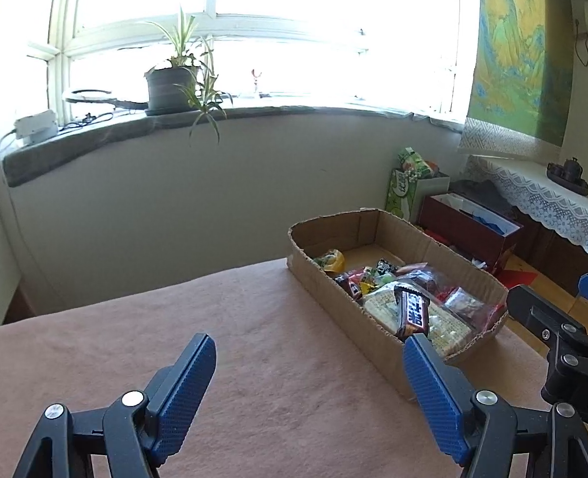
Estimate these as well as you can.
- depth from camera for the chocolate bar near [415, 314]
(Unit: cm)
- 24.5cm
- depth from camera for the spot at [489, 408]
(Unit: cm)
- 6.0cm
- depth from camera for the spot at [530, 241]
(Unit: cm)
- 110.7cm
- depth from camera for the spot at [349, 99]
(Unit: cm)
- 159.4cm
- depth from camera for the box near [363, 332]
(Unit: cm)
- 26.4cm
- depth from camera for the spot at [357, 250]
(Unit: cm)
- 45.4cm
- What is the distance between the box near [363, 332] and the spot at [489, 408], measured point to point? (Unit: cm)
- 20.9cm
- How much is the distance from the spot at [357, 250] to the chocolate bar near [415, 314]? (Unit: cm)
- 21.5cm
